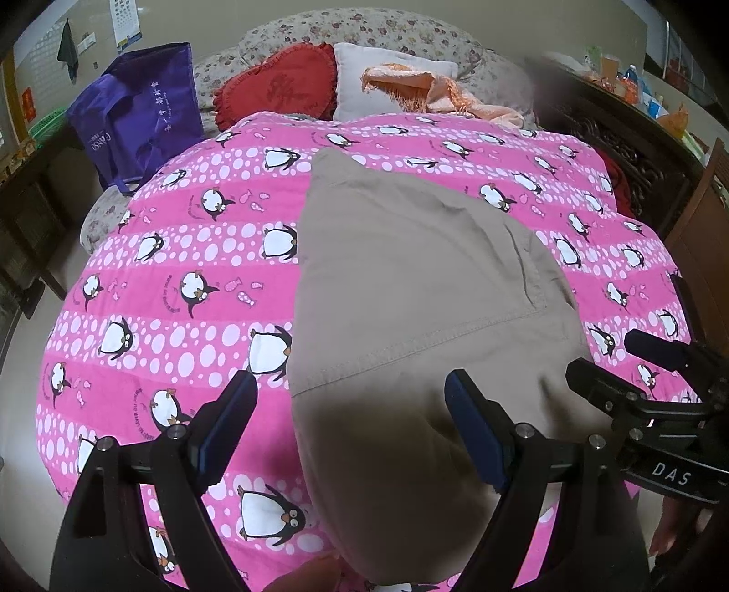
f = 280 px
**The pink penguin quilt at (182, 254) is less than 0.1 meters from camera, true?**
no

**The orange fringed cloth at (437, 91) is less than 0.3 meters from camera, true?**
no

**The beige garment at (410, 291) is less than 0.3 meters from camera, true?**
yes

**The white pillow at (351, 84) is less than 0.5 meters from camera, true?**
no

**Point (182, 291) is less than 0.7 meters from camera, true?**
yes

**The red cushion at (278, 91) is less than 0.3 meters from camera, true?**
no

**Can you measure the white pillow at (351, 84) to point (182, 291) in m? Tell me briefly.**
It comes to 0.734 meters.

**What is the distance between the camera and point (351, 200) in m? Tell me briefly.**
I'd estimate 0.251 meters.

